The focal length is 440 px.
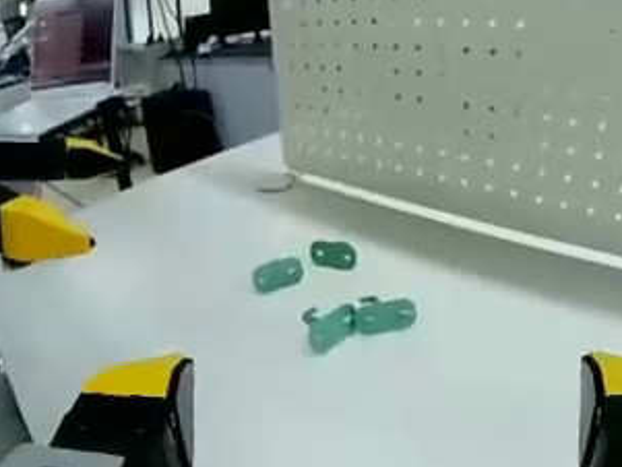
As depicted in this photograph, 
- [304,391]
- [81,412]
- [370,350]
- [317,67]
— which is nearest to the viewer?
[81,412]

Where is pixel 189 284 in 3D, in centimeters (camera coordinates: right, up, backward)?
(-11.3, -4.9, -39.4)

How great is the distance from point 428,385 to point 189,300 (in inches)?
8.39

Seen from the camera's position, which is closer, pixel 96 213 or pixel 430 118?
pixel 430 118

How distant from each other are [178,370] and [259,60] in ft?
7.577

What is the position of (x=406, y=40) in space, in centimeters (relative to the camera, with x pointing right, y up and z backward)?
(8.8, 18.3, -37.9)

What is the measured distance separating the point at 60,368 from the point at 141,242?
19.9 centimetres

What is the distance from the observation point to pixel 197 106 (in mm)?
2501

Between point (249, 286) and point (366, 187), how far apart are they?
197 millimetres

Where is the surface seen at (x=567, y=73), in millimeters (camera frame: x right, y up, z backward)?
(202, 123, -285)

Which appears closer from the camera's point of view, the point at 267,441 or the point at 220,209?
the point at 267,441

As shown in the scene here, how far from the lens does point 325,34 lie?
1.464 feet

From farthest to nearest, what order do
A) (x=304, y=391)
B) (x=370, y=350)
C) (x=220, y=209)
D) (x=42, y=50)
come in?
(x=42, y=50)
(x=220, y=209)
(x=370, y=350)
(x=304, y=391)

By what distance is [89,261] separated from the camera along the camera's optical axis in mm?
441

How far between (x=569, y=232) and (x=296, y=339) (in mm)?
255

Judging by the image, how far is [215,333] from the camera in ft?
1.088

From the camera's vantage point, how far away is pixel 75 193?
9.063ft

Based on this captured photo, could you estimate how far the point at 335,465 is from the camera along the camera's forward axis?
22.1 centimetres

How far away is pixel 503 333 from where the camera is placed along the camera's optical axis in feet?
0.945

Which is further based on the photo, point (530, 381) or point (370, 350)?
point (370, 350)

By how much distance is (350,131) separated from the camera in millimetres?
483

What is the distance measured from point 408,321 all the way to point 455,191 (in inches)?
6.64

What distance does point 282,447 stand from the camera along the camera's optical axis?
235 millimetres
